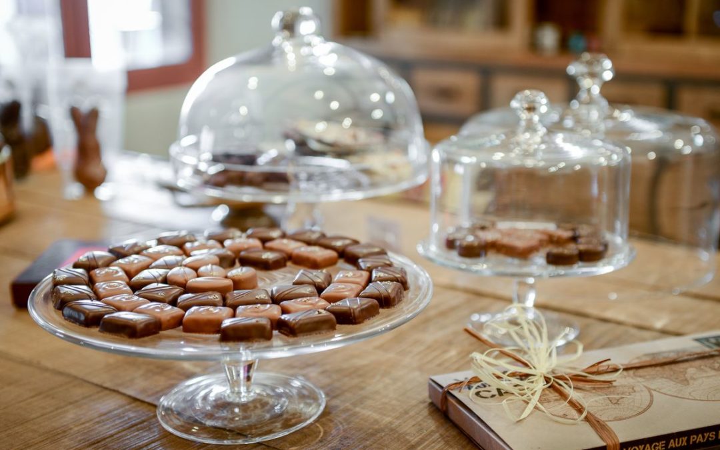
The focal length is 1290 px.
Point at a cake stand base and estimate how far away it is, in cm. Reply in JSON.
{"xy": [240, 408], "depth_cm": 92.6}
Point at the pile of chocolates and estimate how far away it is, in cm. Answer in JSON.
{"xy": [227, 285], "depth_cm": 89.6}
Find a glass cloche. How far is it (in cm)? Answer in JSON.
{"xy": [299, 124], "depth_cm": 140.5}
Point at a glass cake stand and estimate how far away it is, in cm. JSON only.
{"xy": [239, 380], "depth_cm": 94.1}
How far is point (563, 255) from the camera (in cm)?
102.2
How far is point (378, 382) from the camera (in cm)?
98.4
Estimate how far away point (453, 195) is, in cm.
116.8
